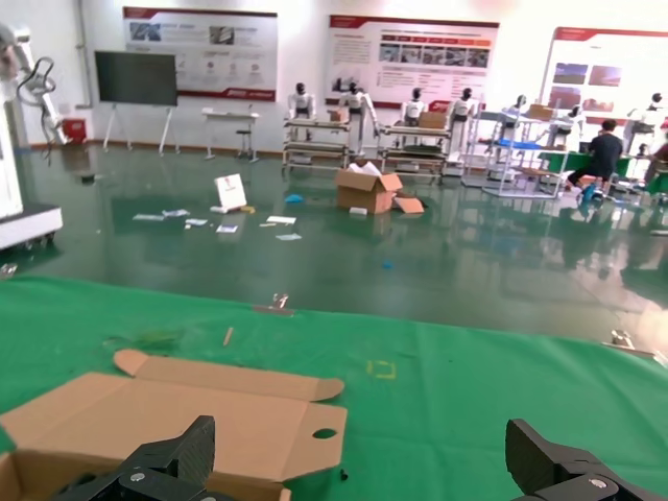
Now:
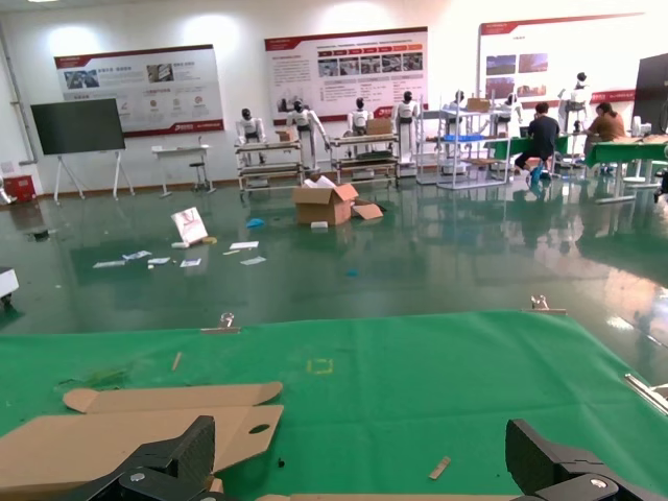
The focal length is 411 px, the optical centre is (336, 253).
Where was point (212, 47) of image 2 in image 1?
[276, 16]
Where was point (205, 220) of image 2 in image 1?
[245, 189]
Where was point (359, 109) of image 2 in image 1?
[415, 99]
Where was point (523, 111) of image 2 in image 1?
[586, 125]
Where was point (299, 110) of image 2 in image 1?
[353, 91]
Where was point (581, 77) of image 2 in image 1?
[656, 98]
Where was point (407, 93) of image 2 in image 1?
[467, 90]
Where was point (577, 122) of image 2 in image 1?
[643, 145]
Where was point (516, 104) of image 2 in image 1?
[579, 117]
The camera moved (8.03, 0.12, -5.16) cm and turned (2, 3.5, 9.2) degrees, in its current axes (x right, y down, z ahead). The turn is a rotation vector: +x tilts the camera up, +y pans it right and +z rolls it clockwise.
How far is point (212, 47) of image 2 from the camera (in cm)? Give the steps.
In image 1: (276, 16)
Lens distortion: small
Without the rotation = (276, 16) rotated by (-2, -3.5, -9.2) degrees = (216, 46)
Shift in x = 216 − 212 = 4 px, too small to triangulate
Depth by eye ≈ 654.2 cm
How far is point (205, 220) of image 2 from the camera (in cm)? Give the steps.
In image 1: (245, 189)
Lens distortion: small
Without the rotation = (245, 189) rotated by (-2, -3.5, -9.2) degrees = (211, 220)
Shift in x = 211 − 205 = 6 px, too small to triangulate
Depth by eye ≈ 520.6 cm
